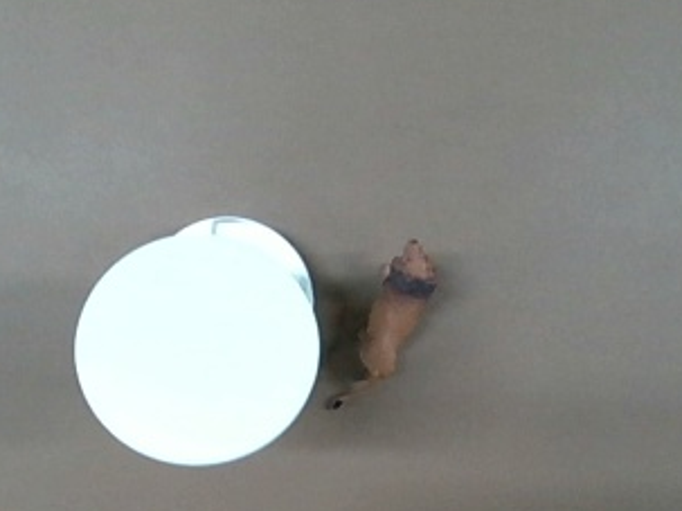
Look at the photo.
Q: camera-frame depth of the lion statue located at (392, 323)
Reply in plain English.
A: The estimated depth of the lion statue located at (392, 323) from the camera is 57.8 cm.
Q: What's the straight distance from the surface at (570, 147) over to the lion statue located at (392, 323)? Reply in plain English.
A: The Euclidean distance from the surface at (570, 147) to the lion statue located at (392, 323) measures 18.6 cm.
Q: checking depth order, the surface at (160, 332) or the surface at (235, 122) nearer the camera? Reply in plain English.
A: Of the two, the surface at (160, 332) and the surface at (235, 122), the one nearest the camera is the surface at (160, 332).
